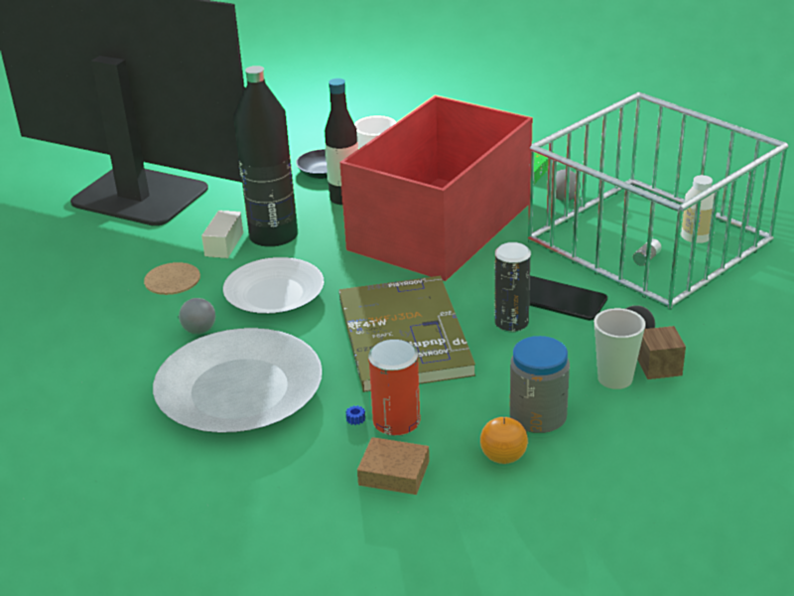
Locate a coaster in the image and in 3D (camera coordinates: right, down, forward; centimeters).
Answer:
[172,278], at (-37.7, -3.2, 196.9)

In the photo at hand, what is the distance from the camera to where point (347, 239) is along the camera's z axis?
2.02 metres

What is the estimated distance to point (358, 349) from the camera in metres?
1.75

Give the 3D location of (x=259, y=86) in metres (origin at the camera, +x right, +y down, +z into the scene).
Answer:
(-0.224, -0.343, 1.913)

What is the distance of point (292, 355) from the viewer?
176.0cm

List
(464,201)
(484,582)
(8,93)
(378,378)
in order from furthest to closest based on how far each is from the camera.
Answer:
1. (8,93)
2. (464,201)
3. (378,378)
4. (484,582)

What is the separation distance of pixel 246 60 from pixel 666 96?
3.180ft

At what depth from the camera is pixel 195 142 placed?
81.93 inches

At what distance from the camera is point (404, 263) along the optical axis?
6.456ft

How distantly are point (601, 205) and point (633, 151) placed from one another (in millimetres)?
321

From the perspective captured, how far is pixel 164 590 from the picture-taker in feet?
4.60

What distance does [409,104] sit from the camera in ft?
8.24

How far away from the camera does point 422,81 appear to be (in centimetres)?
260.9

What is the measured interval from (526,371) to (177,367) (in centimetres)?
53.1

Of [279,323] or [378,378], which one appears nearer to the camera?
[378,378]

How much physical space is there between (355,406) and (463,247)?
422 millimetres

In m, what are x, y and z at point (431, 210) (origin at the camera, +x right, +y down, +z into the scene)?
(0.055, -0.140, 1.875)

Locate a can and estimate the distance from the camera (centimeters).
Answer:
(394, 387), 156.6 centimeters
